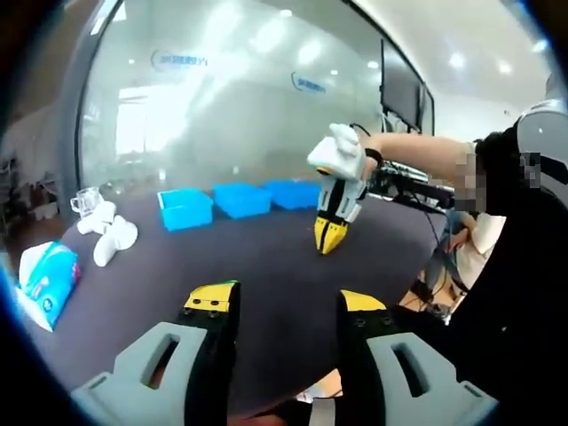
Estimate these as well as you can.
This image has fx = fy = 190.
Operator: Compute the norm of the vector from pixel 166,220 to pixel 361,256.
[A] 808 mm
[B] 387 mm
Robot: B
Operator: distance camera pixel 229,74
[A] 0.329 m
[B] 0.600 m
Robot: B
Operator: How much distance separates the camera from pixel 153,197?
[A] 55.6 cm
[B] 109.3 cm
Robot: A
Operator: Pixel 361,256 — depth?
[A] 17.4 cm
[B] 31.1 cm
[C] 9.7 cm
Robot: B
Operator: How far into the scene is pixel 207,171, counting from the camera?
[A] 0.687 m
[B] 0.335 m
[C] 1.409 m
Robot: A
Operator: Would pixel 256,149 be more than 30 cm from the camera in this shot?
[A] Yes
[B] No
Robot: A
